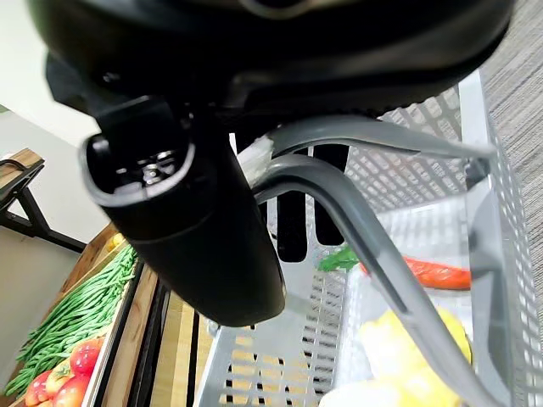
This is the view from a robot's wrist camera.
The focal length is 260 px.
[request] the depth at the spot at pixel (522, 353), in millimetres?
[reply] 150mm
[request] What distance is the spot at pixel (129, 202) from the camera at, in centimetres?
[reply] 5.0cm
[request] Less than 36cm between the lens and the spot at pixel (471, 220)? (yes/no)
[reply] yes
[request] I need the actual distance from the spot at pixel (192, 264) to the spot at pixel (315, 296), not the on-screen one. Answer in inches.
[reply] 12.8in
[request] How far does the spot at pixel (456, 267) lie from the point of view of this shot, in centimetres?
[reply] 30.5cm
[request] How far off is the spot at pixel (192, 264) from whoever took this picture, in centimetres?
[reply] 6.2cm
